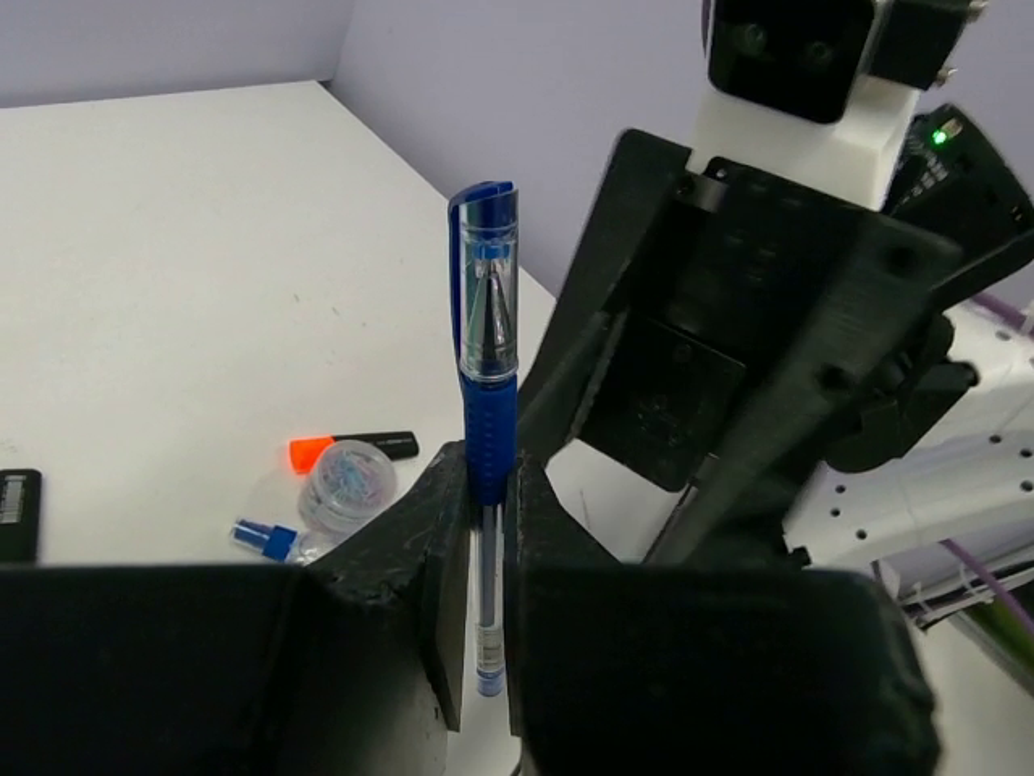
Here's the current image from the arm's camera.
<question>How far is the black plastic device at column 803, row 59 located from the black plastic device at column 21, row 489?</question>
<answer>Estimated: 0.455 m.</answer>
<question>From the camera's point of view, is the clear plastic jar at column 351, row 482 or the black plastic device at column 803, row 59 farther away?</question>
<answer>The clear plastic jar lies farther out.</answer>
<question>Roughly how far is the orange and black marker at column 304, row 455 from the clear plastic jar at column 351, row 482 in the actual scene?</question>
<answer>Roughly 0.058 m.</answer>
